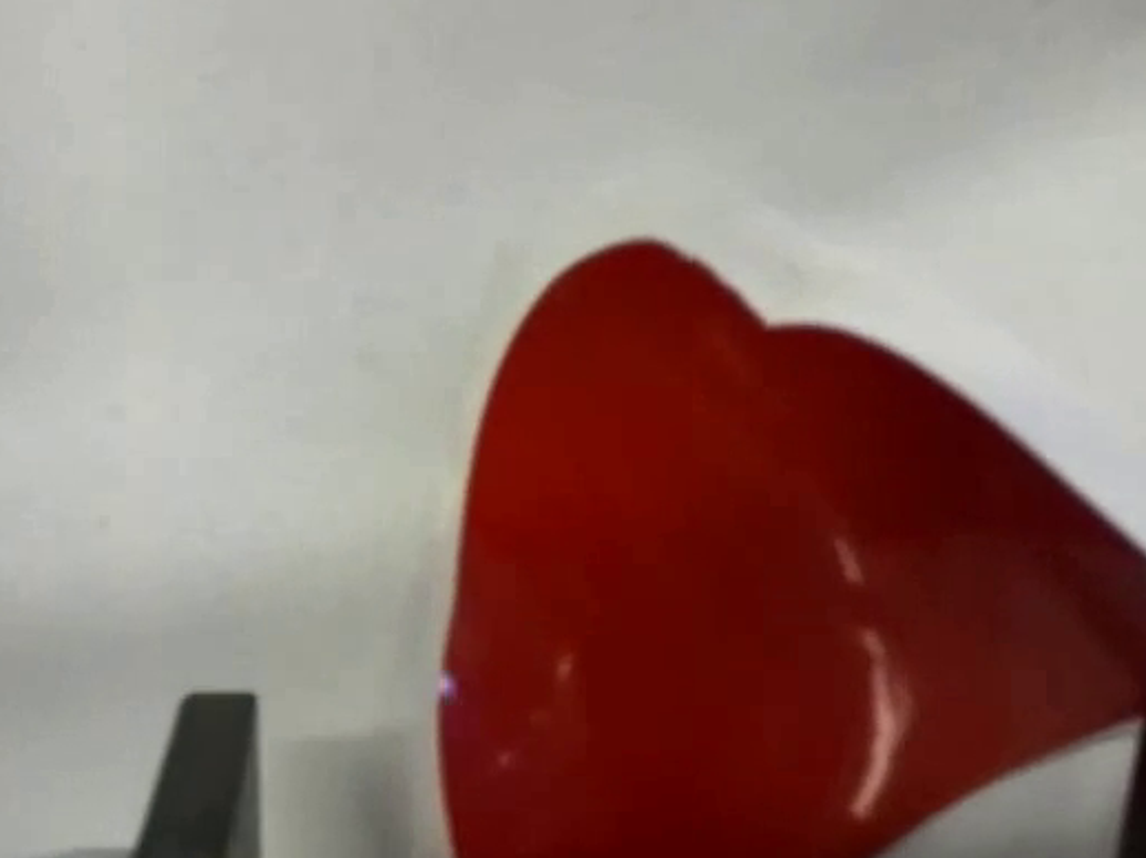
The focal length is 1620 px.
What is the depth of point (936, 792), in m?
0.166
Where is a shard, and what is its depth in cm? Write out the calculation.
Pixel: (686, 646)
Opposite edges: (524, 270), (915, 831)
Apparent size = √((915 − 524)² + (831 − 270)²) = 684 px
True size ≈ 7.0 cm
Distance from the camera = focal length × true size ÷ apparent size = 1620 × 7.0 ÷ 684 = 16.6 cm
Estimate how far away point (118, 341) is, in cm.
17.0
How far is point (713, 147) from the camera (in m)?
0.158
